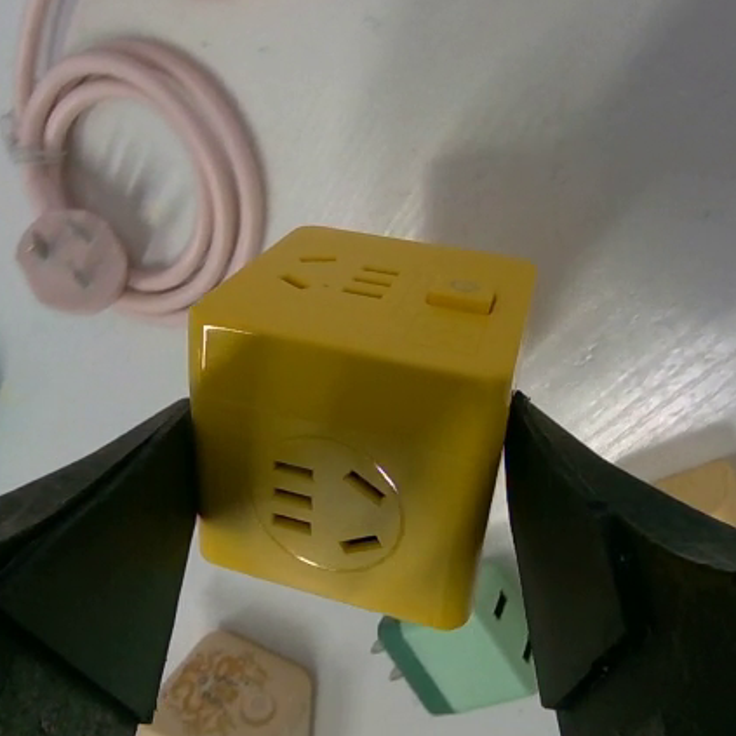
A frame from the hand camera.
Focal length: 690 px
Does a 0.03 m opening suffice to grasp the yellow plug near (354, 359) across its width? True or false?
False
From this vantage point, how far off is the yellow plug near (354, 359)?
11.1 cm or so.
